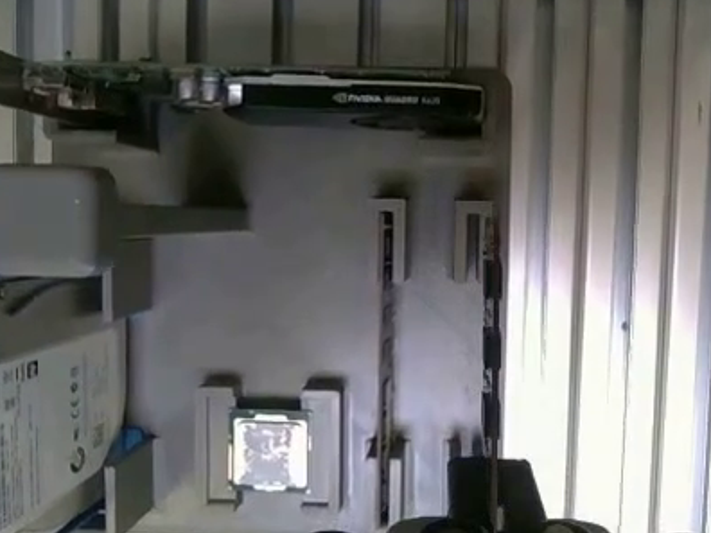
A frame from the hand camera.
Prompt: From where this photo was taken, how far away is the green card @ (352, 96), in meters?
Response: It's about 0.242 meters away.

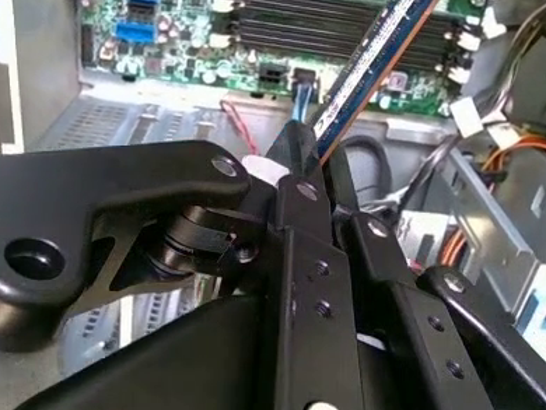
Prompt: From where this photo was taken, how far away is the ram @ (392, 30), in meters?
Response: It's about 0.135 meters away.

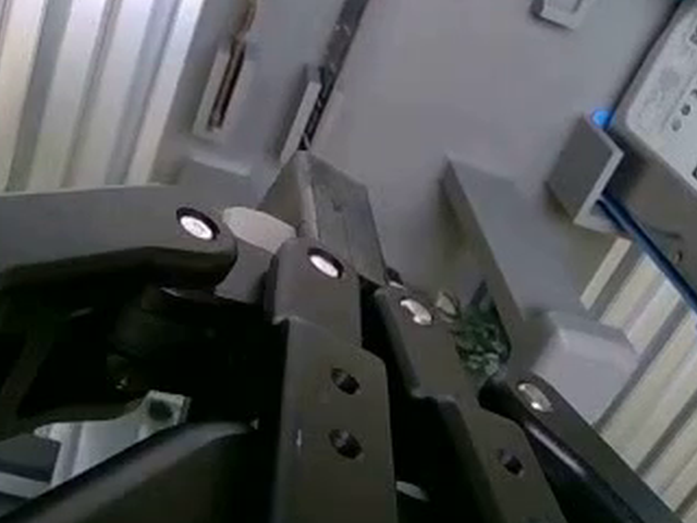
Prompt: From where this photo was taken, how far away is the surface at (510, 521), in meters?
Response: It's about 0.085 meters away.

